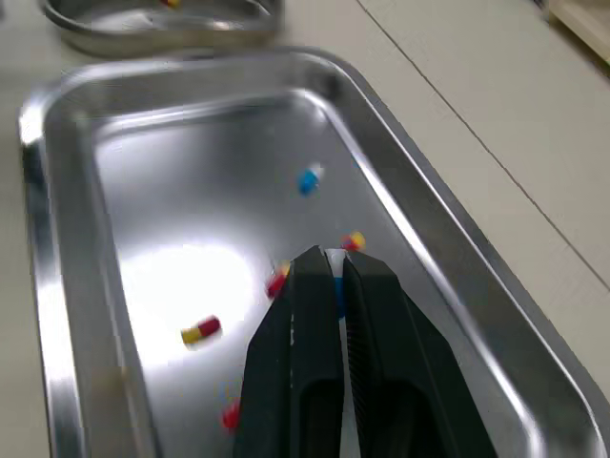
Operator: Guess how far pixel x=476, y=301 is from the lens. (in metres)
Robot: 0.196 metres
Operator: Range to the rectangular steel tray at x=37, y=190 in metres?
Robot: 0.172 metres
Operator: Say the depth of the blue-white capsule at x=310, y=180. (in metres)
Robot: 0.234 metres
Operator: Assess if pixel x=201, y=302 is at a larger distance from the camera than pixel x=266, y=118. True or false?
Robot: False
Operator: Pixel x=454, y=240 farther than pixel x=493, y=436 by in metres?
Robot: 0.030 metres
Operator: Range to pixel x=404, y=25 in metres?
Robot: 0.365 metres
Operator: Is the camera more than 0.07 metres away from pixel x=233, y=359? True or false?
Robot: True
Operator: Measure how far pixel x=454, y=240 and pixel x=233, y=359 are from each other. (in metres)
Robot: 0.133 metres
